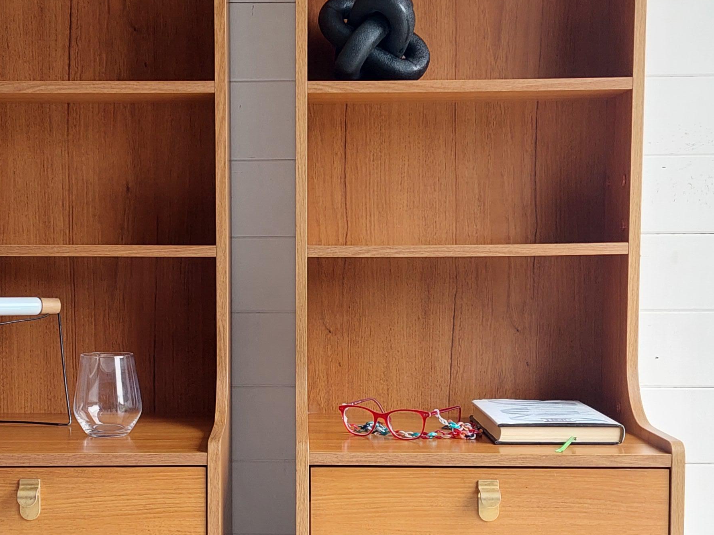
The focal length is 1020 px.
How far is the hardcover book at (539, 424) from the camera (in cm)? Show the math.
Edge pixels: (474, 421), (617, 422)
Physical size ≈ 24.4 cm
Size in pixels = √((617 − 474)² + (422 − 421)²) = 143 px
Distance from the camera = focal length × physical size / size in pixels = 1020 × 24.4 / 143 = 174.0 cm
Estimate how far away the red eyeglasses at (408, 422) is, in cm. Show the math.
Edge pixels: (342, 417), (477, 427)
Physical size ≈ 26.4 cm
Size in pixels = √((477 − 342)² + (427 − 417)²) = 135 px
Distance from the camera = focal length × physical size / size in pixels = 1020 × 26.4 / 135 = 199.5 cm
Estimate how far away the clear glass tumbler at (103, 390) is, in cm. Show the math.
Edge pixels: (107, 352), (107, 436)
Physical size ≈ 15.0 cm
Size in pixels = 436 − 352 = 84 px
Distance from the camera = focal length × physical size / size in pixels = 1020 × 15.0 / 84 = 182.1 cm
